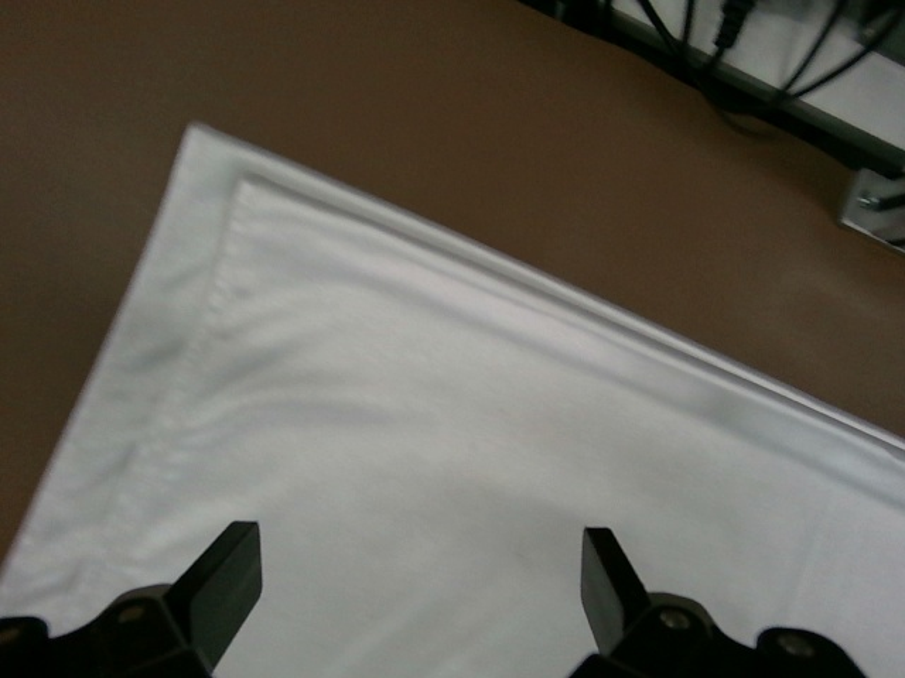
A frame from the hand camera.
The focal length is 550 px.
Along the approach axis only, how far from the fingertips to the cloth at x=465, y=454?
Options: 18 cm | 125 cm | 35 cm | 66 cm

18 cm

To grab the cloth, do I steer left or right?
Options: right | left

right

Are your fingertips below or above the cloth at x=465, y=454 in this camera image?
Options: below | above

below

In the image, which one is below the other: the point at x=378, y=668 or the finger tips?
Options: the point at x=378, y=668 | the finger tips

the point at x=378, y=668

